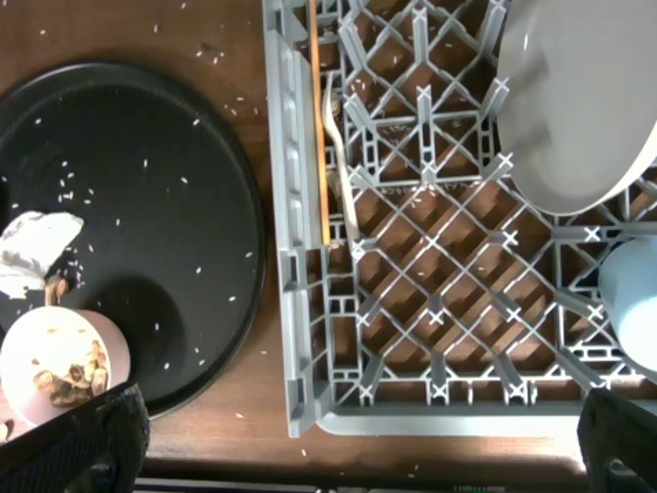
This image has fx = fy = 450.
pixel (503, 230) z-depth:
381 millimeters.
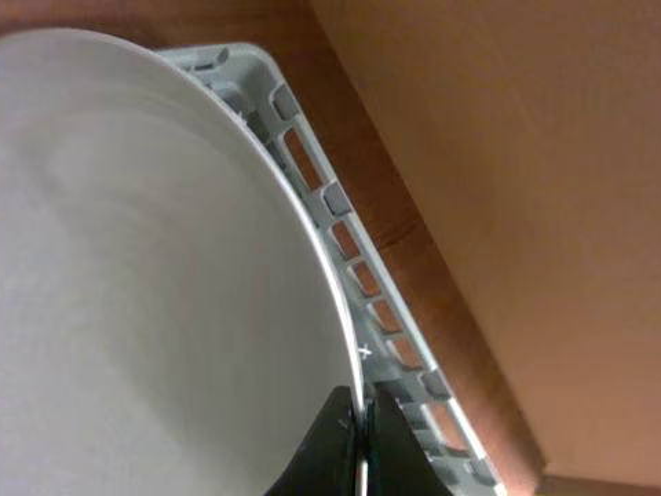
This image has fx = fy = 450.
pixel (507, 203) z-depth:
413 millimeters.
